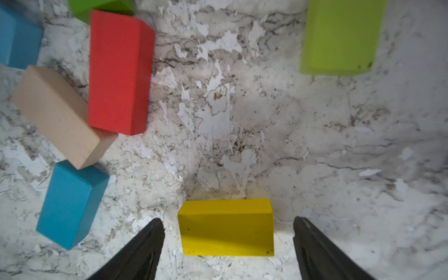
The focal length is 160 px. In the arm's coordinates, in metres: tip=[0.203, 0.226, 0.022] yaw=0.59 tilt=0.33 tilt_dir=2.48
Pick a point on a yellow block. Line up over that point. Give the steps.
Yellow block: at (227, 228)
Going straight down, the gripper lands at: (226, 226)
Gap right in the image ~ 0.000 m
Gap up in the image ~ -0.001 m
Image right, in the arm's axes = (cos(yaw), sin(yaw)) = (cos(0.59), sin(0.59)) = (0.831, 0.556)
Image up, in the arm's axes = (-sin(yaw), cos(yaw)) = (-0.556, 0.831)
Move = gap right * image right + gap up * image up = 0.000 * (0.831, 0.556) + (-0.001) * (-0.556, 0.831) = (0.001, -0.001) m
Target = tip + move = (0.203, 0.226) + (0.001, -0.001) = (0.204, 0.225) m
Length of the move = sqrt(0.001**2 + (-0.001)**2) = 0.001 m
Lined up already (within 0.02 m)? 0.001 < 0.02, so yes
